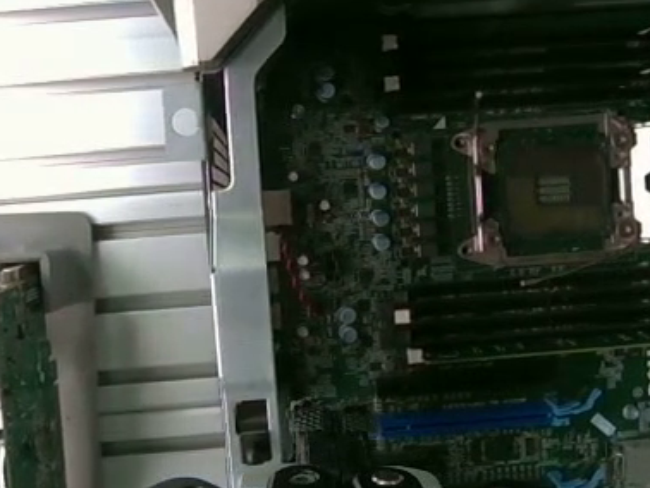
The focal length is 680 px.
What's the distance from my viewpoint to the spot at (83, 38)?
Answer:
36 cm
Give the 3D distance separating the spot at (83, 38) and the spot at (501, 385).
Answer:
29 cm
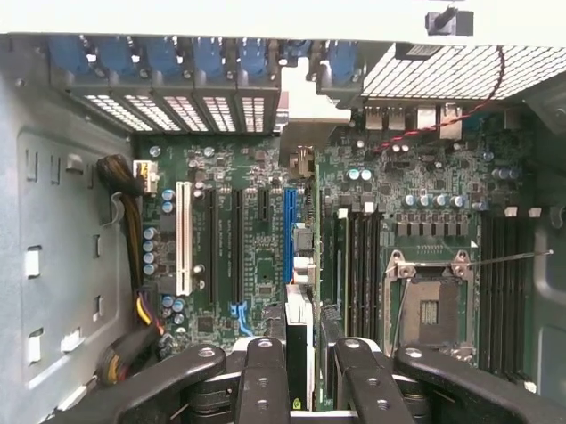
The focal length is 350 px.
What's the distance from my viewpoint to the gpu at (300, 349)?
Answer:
13 cm
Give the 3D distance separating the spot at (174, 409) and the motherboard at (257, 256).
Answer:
19 cm
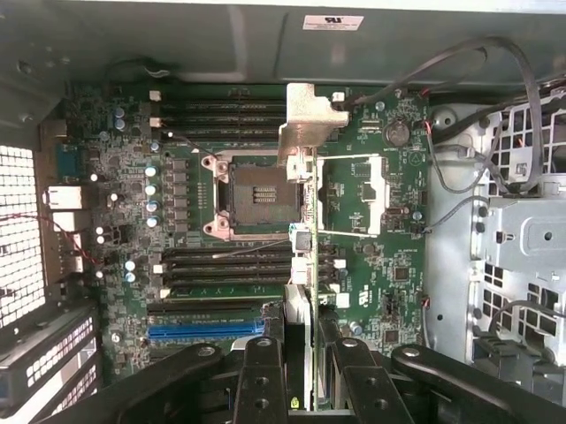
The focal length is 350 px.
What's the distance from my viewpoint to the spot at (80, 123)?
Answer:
28 cm
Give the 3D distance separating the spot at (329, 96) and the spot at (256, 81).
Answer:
6 cm
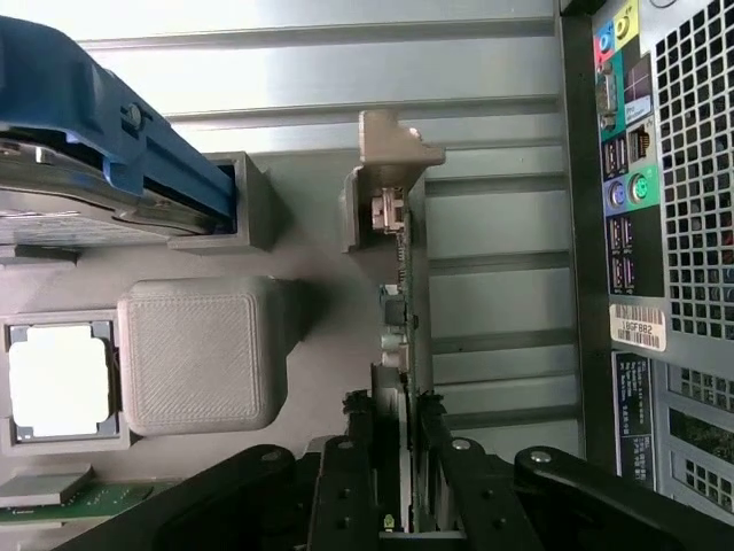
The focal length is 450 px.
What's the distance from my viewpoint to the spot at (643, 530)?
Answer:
8 cm
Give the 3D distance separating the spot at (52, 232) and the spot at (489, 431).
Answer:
21 cm
